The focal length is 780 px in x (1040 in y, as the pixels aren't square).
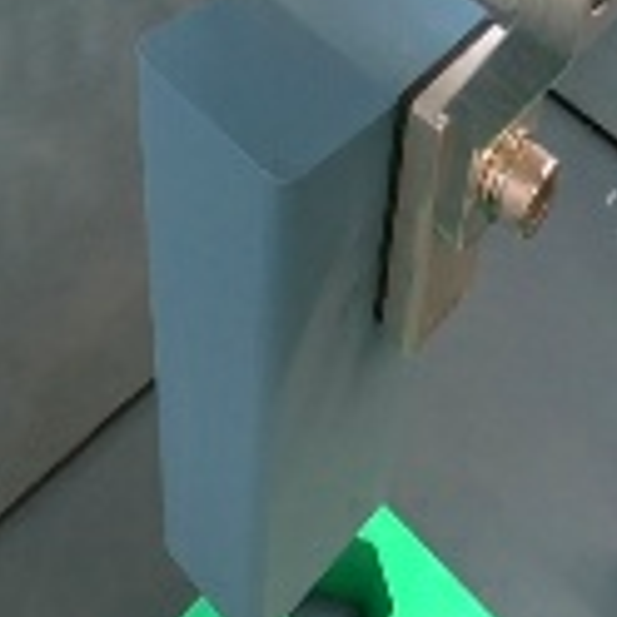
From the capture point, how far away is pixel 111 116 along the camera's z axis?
0.452 m

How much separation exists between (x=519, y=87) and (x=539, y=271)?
0.451 m

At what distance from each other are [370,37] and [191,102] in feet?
0.103

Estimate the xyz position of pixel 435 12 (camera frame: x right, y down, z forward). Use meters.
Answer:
(0.021, -0.037, 0.133)

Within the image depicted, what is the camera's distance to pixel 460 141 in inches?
4.59

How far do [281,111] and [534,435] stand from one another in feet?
1.288

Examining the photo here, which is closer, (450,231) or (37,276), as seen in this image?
(450,231)

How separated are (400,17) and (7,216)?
0.336 metres

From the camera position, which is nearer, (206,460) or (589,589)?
(206,460)

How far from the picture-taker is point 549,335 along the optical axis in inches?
20.28

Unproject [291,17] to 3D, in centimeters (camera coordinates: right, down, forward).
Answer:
(-0.3, -3.5, 12.8)

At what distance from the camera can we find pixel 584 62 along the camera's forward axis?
631mm

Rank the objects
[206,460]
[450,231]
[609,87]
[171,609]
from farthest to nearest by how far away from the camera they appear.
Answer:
[609,87] → [171,609] → [206,460] → [450,231]

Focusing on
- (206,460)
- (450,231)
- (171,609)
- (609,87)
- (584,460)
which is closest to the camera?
(450,231)

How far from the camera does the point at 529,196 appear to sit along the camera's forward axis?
0.116 m

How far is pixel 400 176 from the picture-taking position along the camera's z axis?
126mm

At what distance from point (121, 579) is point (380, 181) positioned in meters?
0.331

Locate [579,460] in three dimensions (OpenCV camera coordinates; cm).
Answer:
(16.2, 6.8, 46.5)

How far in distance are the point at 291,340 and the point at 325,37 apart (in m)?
0.037

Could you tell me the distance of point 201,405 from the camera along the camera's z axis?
14.4 cm

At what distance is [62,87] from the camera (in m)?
0.433

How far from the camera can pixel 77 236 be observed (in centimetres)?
44.3

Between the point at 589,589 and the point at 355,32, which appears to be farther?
the point at 589,589
